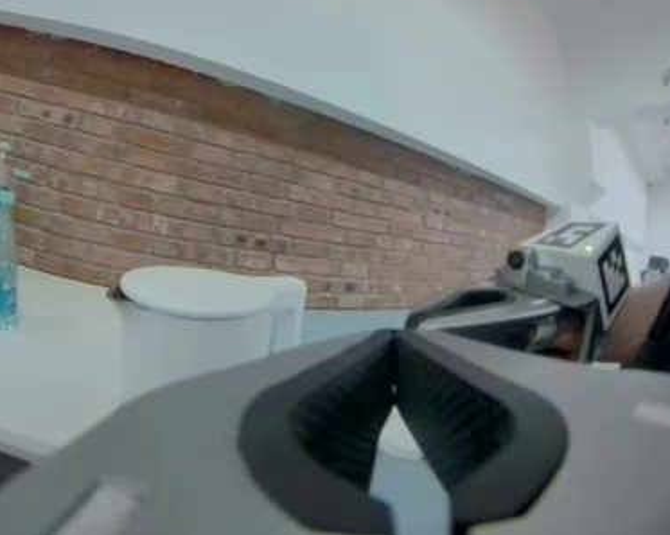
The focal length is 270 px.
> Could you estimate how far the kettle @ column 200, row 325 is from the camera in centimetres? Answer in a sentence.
The kettle @ column 200, row 325 is at a depth of 18.9 cm.
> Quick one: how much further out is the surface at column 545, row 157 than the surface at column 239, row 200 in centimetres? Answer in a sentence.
The front-to-back separation from the surface at column 239, row 200 back to the surface at column 545, row 157 is 44.2 cm.
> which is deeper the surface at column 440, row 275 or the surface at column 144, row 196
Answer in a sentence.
Comparing the surface at column 440, row 275 with the surface at column 144, row 196, the object at greater depth is the surface at column 440, row 275.
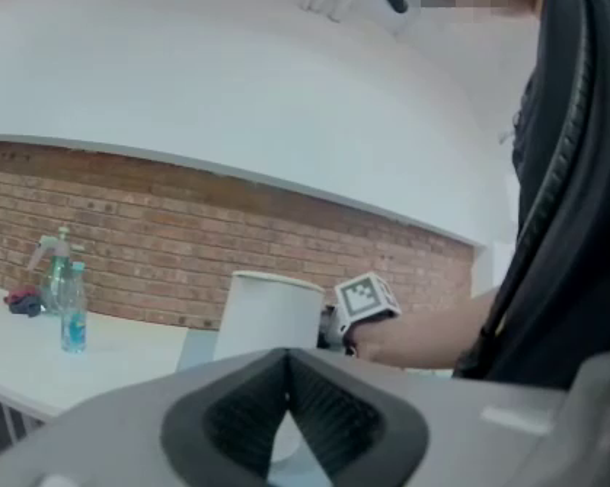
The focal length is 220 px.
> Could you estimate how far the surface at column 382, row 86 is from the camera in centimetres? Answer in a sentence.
The surface at column 382, row 86 is at a depth of 121.5 cm.
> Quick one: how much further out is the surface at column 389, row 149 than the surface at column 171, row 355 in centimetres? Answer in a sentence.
The front-to-back separation from the surface at column 171, row 355 back to the surface at column 389, row 149 is 65.4 cm.
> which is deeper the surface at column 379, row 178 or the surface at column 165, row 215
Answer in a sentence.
Comparing the surface at column 379, row 178 with the surface at column 165, row 215, the object at greater depth is the surface at column 379, row 178.
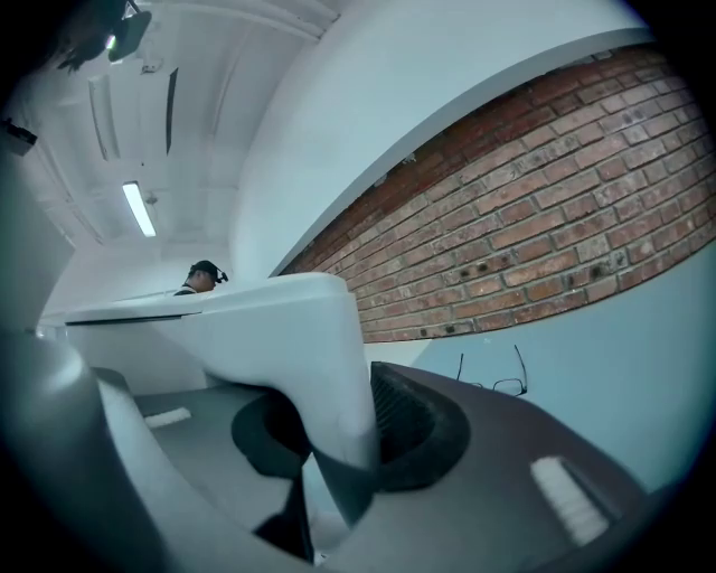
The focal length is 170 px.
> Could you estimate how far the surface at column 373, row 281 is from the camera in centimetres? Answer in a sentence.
The surface at column 373, row 281 is at a depth of 75.0 cm.
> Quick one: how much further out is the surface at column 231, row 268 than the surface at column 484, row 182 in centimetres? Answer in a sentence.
The front-to-back separation from the surface at column 484, row 182 back to the surface at column 231, row 268 is 263.3 cm.
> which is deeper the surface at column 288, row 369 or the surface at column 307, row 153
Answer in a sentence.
Comparing the surface at column 288, row 369 with the surface at column 307, row 153, the object at greater depth is the surface at column 307, row 153.
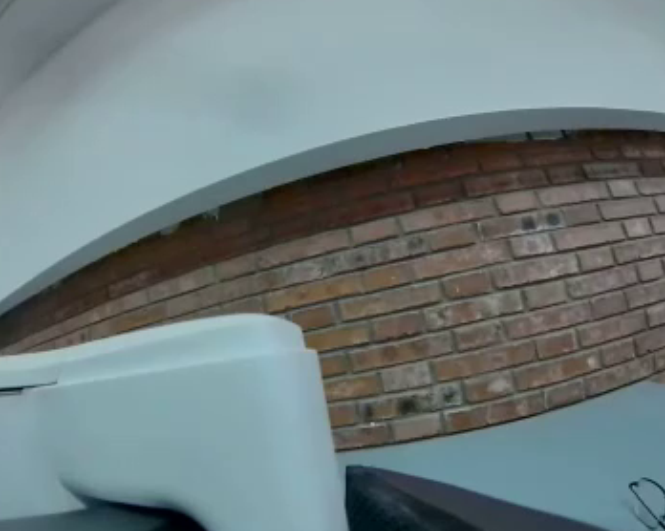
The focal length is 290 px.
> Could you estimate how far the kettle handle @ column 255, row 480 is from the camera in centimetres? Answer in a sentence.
The kettle handle @ column 255, row 480 is at a depth of 5.1 cm.
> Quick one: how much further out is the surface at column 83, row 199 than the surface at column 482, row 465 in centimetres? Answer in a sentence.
The front-to-back separation from the surface at column 482, row 465 back to the surface at column 83, row 199 is 36.6 cm.
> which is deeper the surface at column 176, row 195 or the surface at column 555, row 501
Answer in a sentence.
Comparing the surface at column 176, row 195 with the surface at column 555, row 501, the object at greater depth is the surface at column 176, row 195.
